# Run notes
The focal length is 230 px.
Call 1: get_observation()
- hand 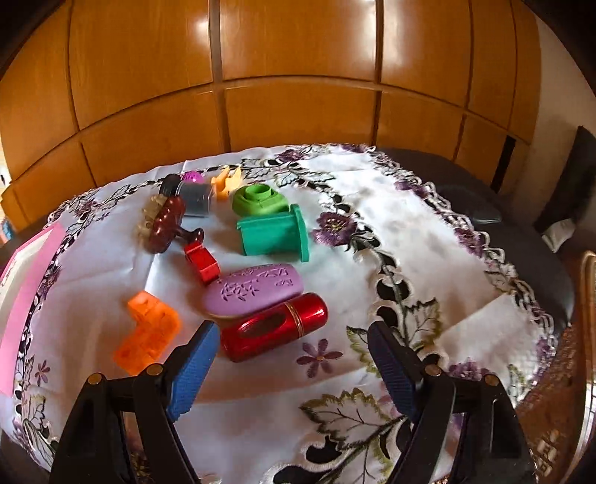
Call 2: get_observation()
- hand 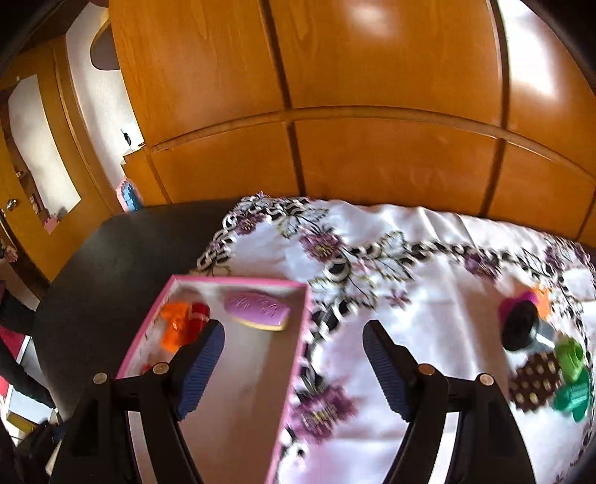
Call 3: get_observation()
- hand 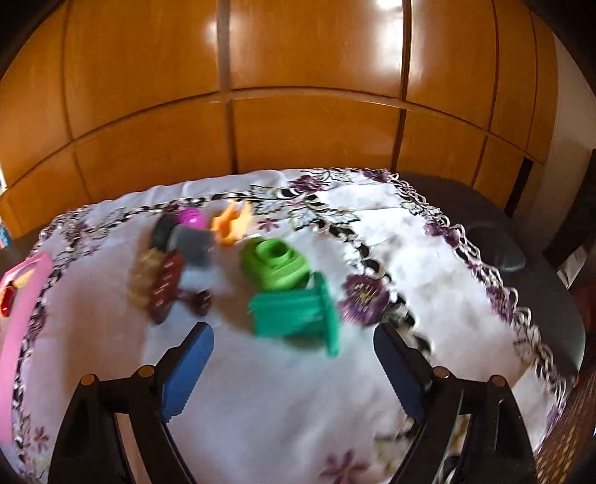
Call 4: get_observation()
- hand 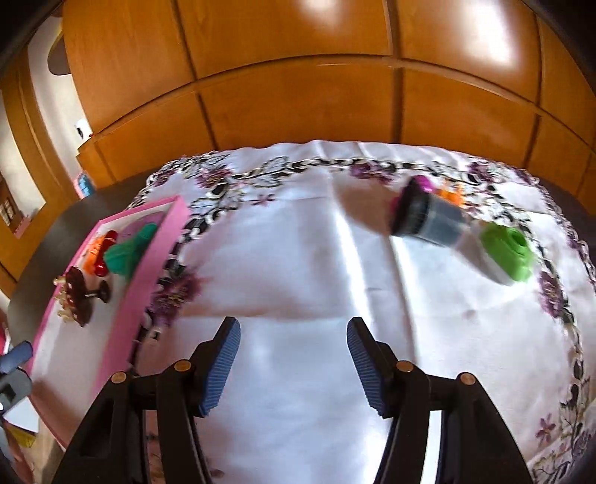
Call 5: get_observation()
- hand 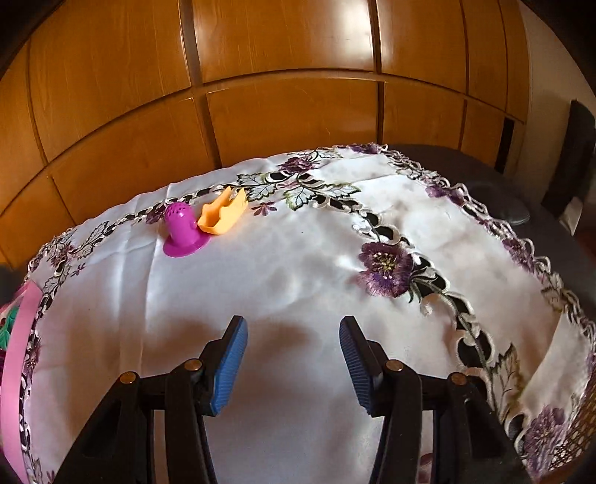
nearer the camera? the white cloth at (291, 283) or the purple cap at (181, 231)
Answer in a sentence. Of the purple cap at (181, 231) and the white cloth at (291, 283), the one nearer the lens is the white cloth.
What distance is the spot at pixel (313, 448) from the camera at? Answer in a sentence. As far as I can tell, the spot at pixel (313, 448) is 0.087 m from the camera.
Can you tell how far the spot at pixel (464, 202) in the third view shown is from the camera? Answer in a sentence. The camera is separated from the spot at pixel (464, 202) in the third view shown by 0.370 m.
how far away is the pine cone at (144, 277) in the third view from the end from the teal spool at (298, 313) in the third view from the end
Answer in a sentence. The actual distance between the teal spool at (298, 313) in the third view from the end and the pine cone at (144, 277) in the third view from the end is close to 0.119 m.
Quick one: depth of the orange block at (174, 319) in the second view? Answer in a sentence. From the lens, the orange block at (174, 319) in the second view is about 0.229 m away.
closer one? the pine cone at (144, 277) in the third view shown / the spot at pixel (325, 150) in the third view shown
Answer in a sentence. Of the two, the pine cone at (144, 277) in the third view shown and the spot at pixel (325, 150) in the third view shown, the one nearest the camera is the pine cone at (144, 277) in the third view shown.
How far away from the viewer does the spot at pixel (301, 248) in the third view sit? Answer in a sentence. The distance from the camera to the spot at pixel (301, 248) in the third view is 0.251 m.
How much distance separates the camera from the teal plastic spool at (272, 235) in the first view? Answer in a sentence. The camera depth at the teal plastic spool at (272, 235) in the first view is 0.200 m.
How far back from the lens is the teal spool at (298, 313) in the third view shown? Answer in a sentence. The depth of the teal spool at (298, 313) in the third view shown is 0.154 m.
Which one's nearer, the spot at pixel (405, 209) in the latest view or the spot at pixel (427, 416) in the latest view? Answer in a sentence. Of the spot at pixel (405, 209) in the latest view and the spot at pixel (427, 416) in the latest view, the lower depth value goes to the spot at pixel (427, 416) in the latest view.
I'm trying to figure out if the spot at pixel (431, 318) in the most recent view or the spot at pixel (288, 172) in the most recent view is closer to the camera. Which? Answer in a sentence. In the comparison between the spot at pixel (431, 318) in the most recent view and the spot at pixel (288, 172) in the most recent view, the closer to the camera is the spot at pixel (431, 318) in the most recent view.
